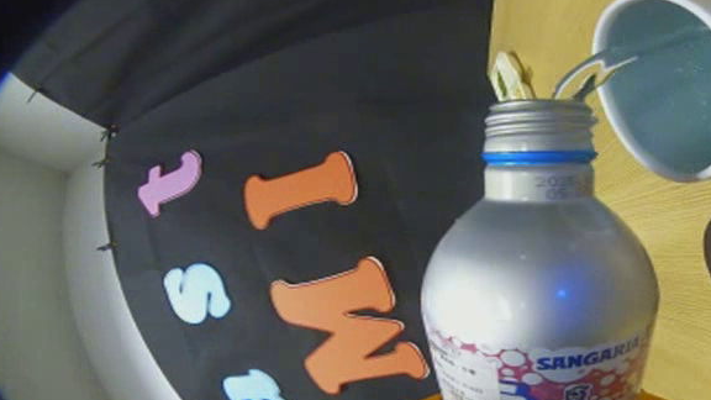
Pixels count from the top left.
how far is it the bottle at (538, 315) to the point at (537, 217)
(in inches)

Measured point to point, the bottle at (538, 315) and the point at (537, 217) are 1.0 in apart.

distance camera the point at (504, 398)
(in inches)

The estimated depth of the point at (504, 398) from the camera is 3.2 in.

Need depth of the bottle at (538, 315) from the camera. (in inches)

The distance between the lens and the bottle at (538, 315) is 2.9 in.

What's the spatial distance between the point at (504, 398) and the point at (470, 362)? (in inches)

The distance of the point at (504, 398) from the point at (470, 362) is about 0.5 in.

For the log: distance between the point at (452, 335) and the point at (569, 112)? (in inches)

The point at (569, 112) lies at a distance from the point at (452, 335) of about 2.6 in.

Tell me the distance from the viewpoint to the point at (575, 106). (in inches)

Seen from the camera, the point at (575, 106) lies at a depth of 3.2 in.

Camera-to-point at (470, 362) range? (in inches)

The point at (470, 362) sits 3.3 in from the camera.

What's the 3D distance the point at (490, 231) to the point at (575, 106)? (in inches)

A string stretched from the point at (490, 231) to the point at (575, 106) would measure 1.5 in.

